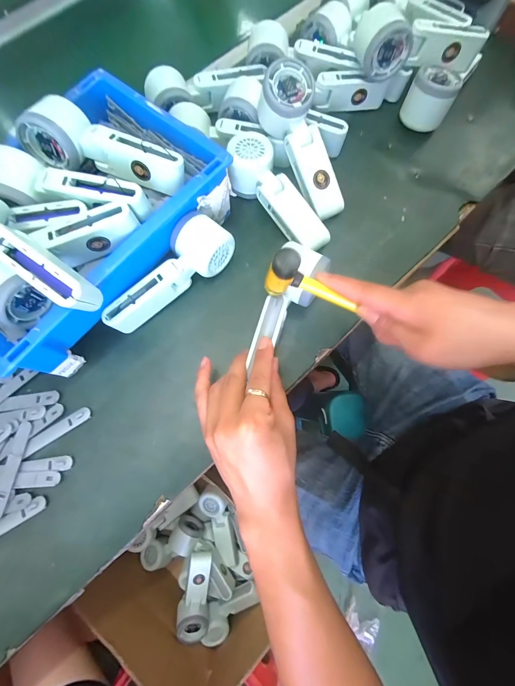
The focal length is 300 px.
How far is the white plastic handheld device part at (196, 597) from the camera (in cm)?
57.1
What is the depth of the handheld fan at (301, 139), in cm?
36.9
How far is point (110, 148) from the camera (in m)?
0.29
